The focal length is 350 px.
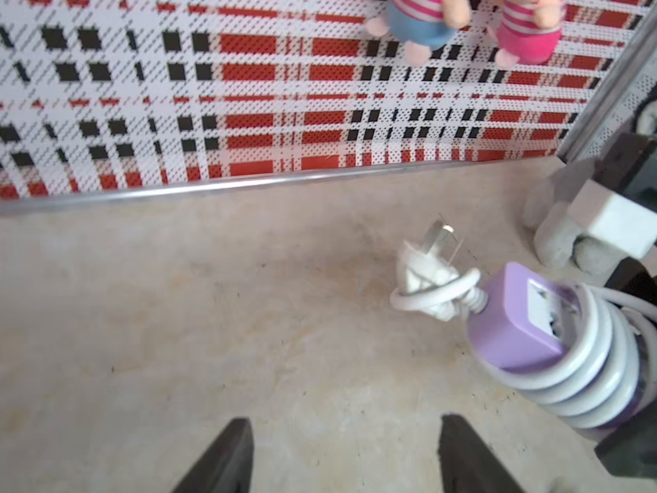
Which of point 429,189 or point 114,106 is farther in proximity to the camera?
point 429,189

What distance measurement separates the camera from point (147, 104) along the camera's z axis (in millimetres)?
448

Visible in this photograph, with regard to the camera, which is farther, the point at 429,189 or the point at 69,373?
the point at 429,189

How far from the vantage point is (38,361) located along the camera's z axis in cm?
33.4

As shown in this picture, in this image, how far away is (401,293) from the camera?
188 mm

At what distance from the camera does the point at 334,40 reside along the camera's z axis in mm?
458

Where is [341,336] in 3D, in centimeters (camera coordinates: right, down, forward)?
(1.6, 9.3, 38.8)

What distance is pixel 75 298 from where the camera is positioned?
1.236 ft

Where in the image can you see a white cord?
[578,365]

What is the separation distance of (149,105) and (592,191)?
1.567 ft

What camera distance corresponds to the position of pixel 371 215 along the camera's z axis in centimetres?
51.7

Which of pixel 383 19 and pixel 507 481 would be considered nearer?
pixel 507 481

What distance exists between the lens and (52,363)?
1.097ft

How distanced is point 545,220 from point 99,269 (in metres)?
0.590

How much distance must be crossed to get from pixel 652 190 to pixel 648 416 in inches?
3.84

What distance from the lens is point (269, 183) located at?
539 mm

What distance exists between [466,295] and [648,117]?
0.370m

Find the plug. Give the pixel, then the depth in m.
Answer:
[425, 263], 0.177 m

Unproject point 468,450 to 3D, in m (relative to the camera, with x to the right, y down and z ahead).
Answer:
(0.032, 0.044, 0.080)
